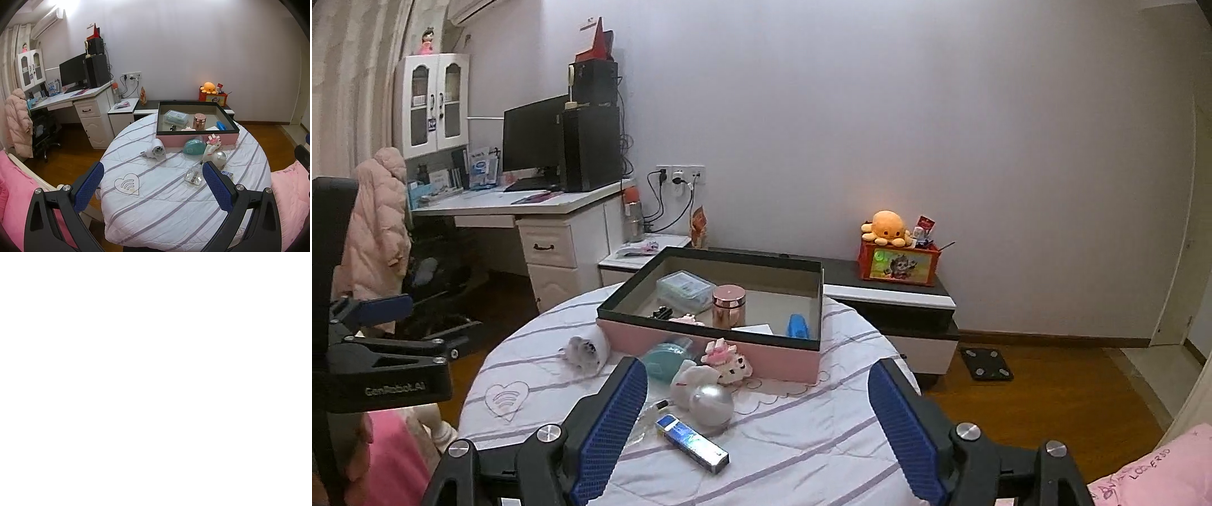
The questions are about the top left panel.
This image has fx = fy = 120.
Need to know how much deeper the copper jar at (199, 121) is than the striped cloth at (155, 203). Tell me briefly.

Around 17.1 cm, I think.

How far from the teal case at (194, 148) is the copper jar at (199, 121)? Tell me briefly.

~11.6 cm

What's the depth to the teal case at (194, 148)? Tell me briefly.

Around 31.9 cm.

